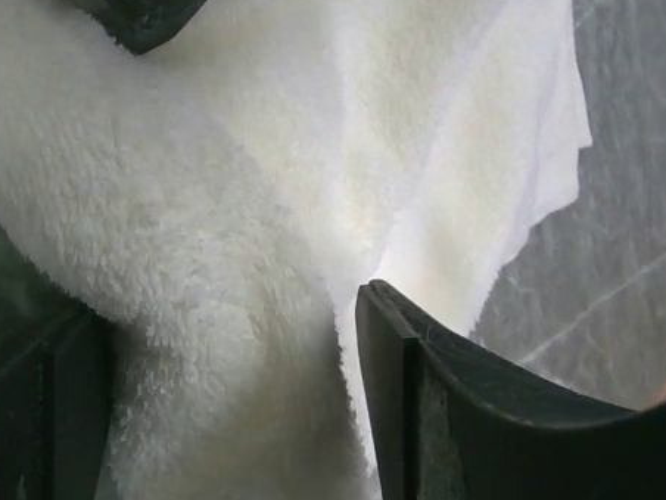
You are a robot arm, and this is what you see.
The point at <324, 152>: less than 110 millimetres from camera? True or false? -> false
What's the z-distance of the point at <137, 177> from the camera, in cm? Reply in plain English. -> From where the picture was taken, the point at <137, 177> is about 12.3 centimetres away.
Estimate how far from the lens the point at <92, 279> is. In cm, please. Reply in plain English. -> From the lens, the point at <92, 279> is about 12.2 centimetres away.
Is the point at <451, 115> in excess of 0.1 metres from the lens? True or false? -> true
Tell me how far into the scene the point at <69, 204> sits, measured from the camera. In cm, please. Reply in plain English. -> The distance between the lens and the point at <69, 204> is 11.7 centimetres.
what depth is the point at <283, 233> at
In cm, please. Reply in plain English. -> Seen from the camera, the point at <283, 233> lies at a depth of 14.6 centimetres.
